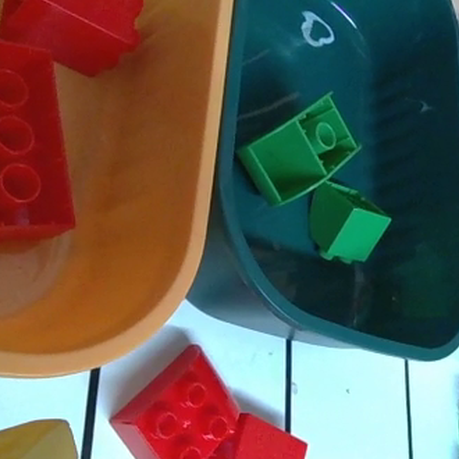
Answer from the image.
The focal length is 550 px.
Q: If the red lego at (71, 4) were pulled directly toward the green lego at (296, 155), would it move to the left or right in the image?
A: right
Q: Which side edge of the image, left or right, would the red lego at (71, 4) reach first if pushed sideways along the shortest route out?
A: left
